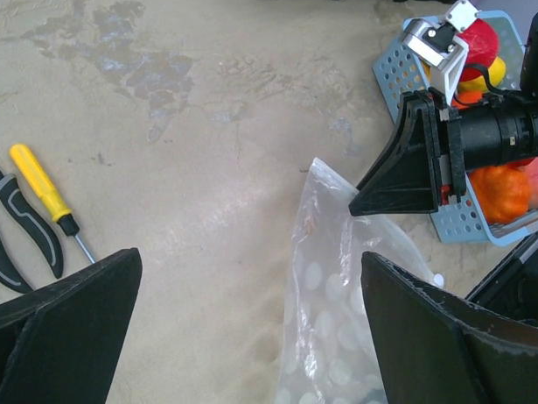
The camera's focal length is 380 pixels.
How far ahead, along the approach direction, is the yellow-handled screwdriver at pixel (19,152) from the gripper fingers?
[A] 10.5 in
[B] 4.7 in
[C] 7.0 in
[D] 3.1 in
[C] 7.0 in
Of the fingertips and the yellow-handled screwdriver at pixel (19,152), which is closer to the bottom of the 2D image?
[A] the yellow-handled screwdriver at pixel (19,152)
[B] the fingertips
[B] the fingertips
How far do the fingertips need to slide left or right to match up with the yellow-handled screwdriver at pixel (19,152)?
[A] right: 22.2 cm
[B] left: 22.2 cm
[B] left: 22.2 cm
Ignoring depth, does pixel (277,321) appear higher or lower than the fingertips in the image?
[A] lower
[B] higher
[A] lower
